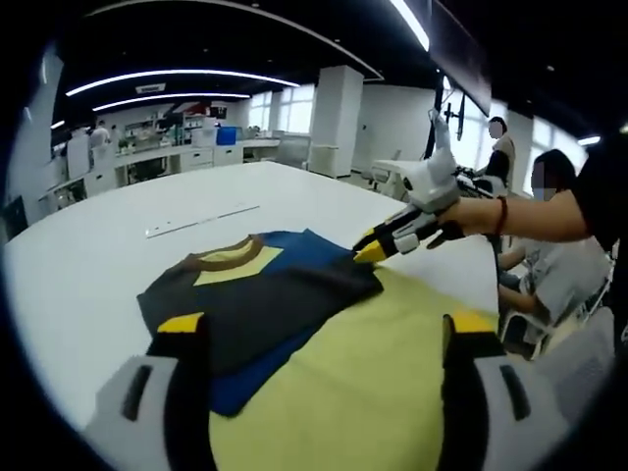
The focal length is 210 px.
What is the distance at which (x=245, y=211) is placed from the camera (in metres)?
0.481

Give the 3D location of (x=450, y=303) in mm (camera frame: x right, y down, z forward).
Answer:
(197, 111, 260)

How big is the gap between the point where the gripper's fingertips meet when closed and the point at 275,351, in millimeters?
98

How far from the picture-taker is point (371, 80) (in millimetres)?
3991

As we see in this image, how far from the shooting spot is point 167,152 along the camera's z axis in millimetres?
1741

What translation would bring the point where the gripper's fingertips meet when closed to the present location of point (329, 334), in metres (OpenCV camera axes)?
(0.010, 0.063, 0.085)

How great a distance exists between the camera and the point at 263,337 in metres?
0.188

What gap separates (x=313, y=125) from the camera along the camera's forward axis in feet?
13.855

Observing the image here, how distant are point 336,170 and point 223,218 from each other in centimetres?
410.2

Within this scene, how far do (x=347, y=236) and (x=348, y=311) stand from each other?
202mm

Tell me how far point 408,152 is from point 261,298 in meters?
4.737

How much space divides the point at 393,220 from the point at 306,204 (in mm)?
299

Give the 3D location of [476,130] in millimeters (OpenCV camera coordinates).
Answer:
(3197, -2109, 3030)

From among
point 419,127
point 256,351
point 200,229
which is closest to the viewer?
point 256,351

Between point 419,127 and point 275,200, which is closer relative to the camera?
point 275,200

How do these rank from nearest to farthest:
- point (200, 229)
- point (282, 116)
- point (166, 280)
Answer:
point (166, 280)
point (200, 229)
point (282, 116)

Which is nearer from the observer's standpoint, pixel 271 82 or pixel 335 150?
pixel 335 150

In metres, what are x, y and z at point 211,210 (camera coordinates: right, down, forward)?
(-0.279, -0.052, 0.464)

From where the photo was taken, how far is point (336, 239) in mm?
409

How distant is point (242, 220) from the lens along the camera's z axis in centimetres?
43.9

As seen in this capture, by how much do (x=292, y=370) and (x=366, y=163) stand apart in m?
5.114

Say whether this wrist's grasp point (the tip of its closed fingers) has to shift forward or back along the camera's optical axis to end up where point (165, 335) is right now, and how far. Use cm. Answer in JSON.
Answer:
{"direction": "back", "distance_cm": 5.7}

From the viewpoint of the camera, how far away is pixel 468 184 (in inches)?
22.89

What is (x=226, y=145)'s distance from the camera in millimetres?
2139

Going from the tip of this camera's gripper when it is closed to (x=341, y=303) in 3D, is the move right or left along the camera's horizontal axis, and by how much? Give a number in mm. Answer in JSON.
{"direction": "right", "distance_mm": 27}

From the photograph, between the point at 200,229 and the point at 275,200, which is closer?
the point at 200,229

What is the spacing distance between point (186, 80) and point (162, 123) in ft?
4.628
